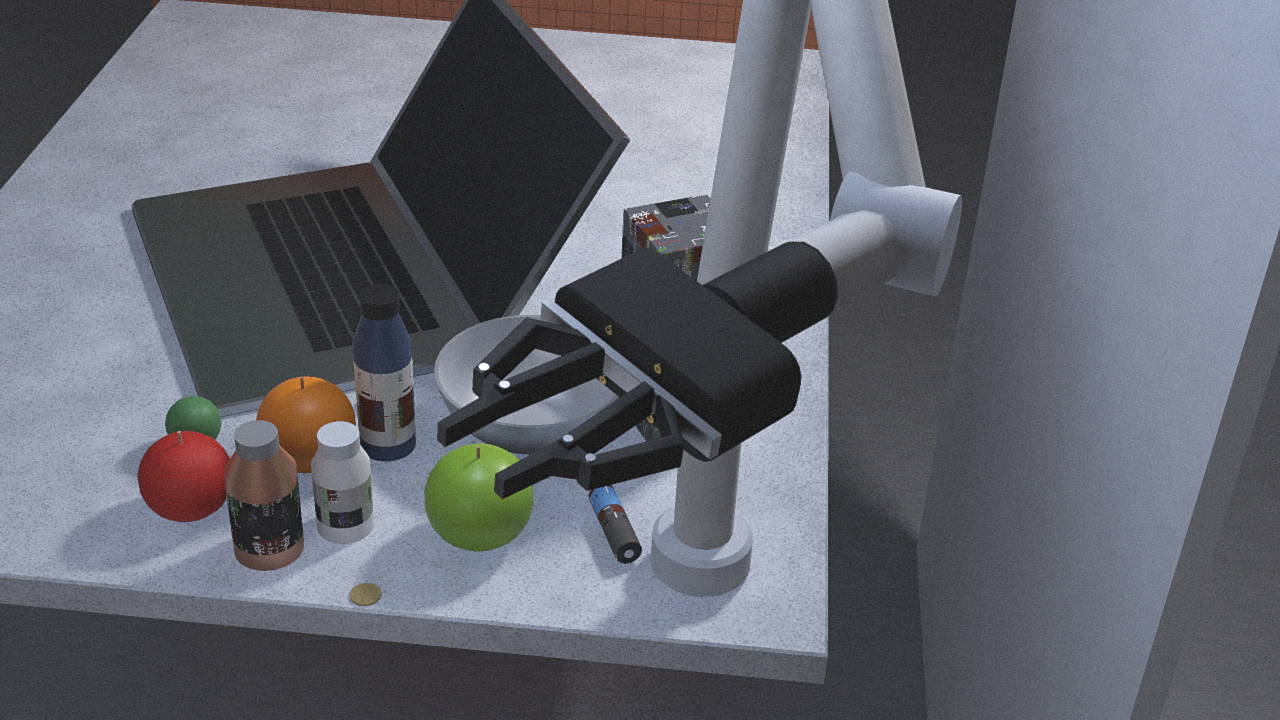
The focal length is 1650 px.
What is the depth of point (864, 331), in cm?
289.2
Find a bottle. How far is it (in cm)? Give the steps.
Pixel: (263, 499)
Edges: (227, 499), (298, 491)
Span in pixels = √((298 - 227)² + (499 - 491)²) = 71 px
Real span ≈ 4.9 cm
Distance from the camera = focal length · real span / span in pixels = 1650 · 4.9 / 71 = 113.9 cm
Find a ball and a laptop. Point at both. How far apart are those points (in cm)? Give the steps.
Ball: pixel (193, 417), depth ≈ 128.0 cm
Laptop: pixel (389, 218), depth ≈ 158.8 cm
Difference in the image plane ≈ 20.9 cm
Depth difference = 158.8 - 128.0 = 30.8 cm
Total distance = √(difference in the image plane² + depth difference²) = √(20.9² + 30.8²) = 37.2 cm
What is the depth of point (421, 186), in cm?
158.2
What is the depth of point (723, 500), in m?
1.160
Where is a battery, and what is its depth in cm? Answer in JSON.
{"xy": [615, 524], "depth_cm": 122.3}
